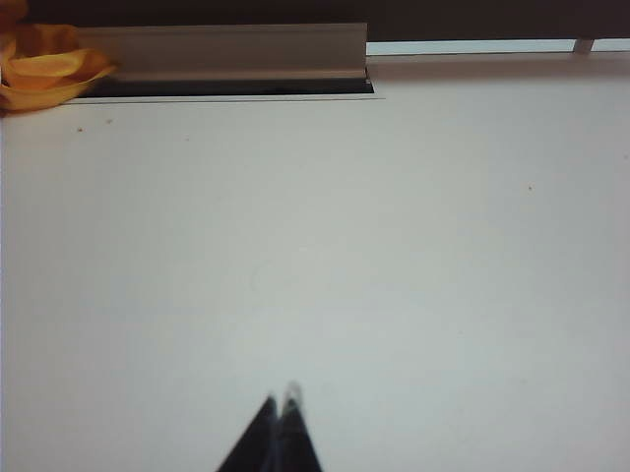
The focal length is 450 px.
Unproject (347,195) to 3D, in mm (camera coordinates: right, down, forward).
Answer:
(20, -34, 364)

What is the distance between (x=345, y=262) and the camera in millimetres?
301

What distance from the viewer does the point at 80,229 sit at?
0.330 metres

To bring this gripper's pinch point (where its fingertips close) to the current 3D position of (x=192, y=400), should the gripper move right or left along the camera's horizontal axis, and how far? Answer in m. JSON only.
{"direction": "left", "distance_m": 0.055}

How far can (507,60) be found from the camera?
624mm

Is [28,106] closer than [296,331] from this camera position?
No

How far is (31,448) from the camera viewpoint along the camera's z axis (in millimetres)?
203

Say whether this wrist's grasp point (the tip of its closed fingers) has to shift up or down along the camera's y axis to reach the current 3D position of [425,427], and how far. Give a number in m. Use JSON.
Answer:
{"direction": "down", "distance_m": 0.051}

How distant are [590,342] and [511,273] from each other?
0.061 metres

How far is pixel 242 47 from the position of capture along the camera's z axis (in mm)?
579

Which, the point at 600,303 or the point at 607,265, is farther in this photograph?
the point at 607,265

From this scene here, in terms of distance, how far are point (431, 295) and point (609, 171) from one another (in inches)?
9.17

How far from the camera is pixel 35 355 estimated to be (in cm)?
24.4

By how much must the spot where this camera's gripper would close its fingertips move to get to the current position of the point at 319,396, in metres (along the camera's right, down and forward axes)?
(0.007, 0.042, 0.128)

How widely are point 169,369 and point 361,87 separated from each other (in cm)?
42.5

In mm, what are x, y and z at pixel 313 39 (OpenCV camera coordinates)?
(-13, -254, 577)

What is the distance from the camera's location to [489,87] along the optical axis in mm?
547

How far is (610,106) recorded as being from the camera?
19.61 inches

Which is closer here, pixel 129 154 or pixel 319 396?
pixel 319 396

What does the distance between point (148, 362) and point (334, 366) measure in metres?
0.099

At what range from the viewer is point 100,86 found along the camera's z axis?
1.845 ft

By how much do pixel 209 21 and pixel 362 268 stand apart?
450mm

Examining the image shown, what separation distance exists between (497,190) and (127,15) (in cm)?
50.6

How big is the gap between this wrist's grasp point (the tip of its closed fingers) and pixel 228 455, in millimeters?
125

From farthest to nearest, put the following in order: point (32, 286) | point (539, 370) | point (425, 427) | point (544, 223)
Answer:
point (544, 223), point (32, 286), point (539, 370), point (425, 427)

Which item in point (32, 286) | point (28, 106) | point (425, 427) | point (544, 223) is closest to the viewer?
point (425, 427)

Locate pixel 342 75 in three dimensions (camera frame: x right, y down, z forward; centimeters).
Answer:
(2.4, -21.2, 58.5)
